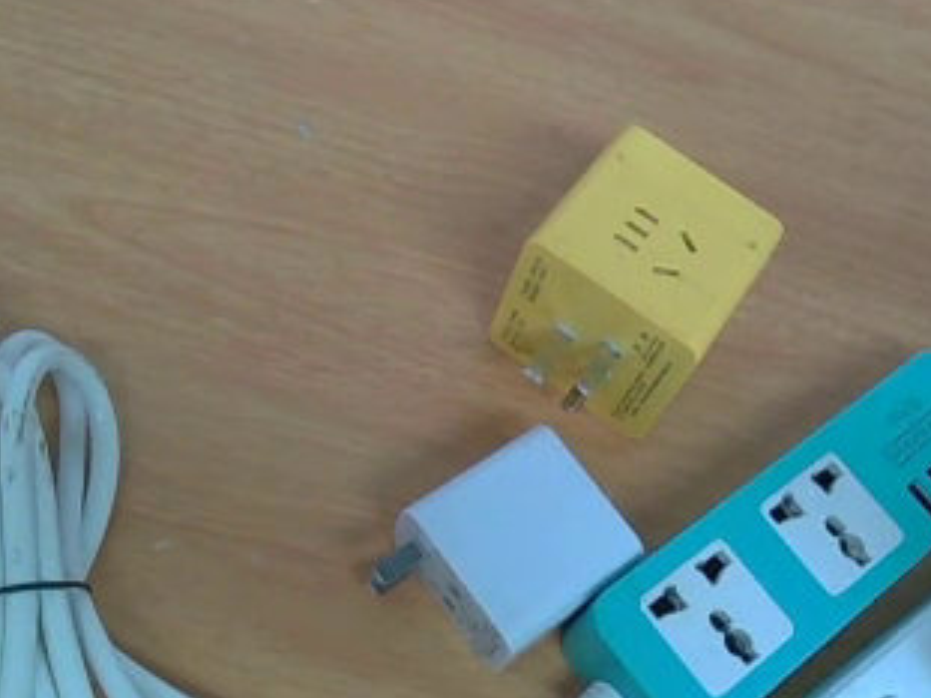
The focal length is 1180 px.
Q: Suppose a robot drags the yellow cube located at [639, 271] a little to the left. Relative to the image, is that away from the centre or toward the centre?
A: toward the centre
Q: Would the left arm have the shorter reach to the yellow cube located at [639, 271], if arms stood at the photo's left and right edges?
A: no
Q: If the photo is trimmed a little at a time from the bottom, which of the white charger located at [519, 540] or the yellow cube located at [639, 271] gets cut off first?
A: the white charger
